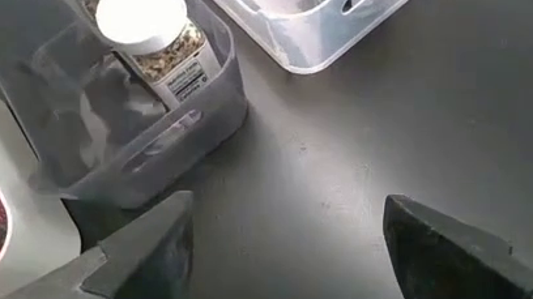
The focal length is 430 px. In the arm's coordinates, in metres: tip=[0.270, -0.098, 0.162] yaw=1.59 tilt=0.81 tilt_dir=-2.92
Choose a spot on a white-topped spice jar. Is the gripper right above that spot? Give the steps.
White-topped spice jar: at (146, 26)
Spot straight below the gripper: (328, 285)
Error right in the picture ≈ -0.076 m
Error up in the picture ≈ 0.112 m
Picture right, in the arm's axes = (cos(yaw), sin(yaw)) = (cos(1.59), sin(1.59)) = (-0.019, 1.000)
Picture up, in the arm's axes = (-sin(yaw), cos(yaw)) = (-1.000, -0.019)
Move = error right × picture right + error up × picture up = -0.076 × (-0.019, 1.000) + 0.112 × (-1.000, -0.019) = (-0.111, -0.078) m
Goal = tip + move = (0.270, -0.098) + (-0.111, -0.078) = (0.159, -0.176) m
Distance to move = √((-0.111)² + (-0.078)²) = 0.136 m
Lined up (within 0.02 m)? 0.136 ≥ 0.02, so no
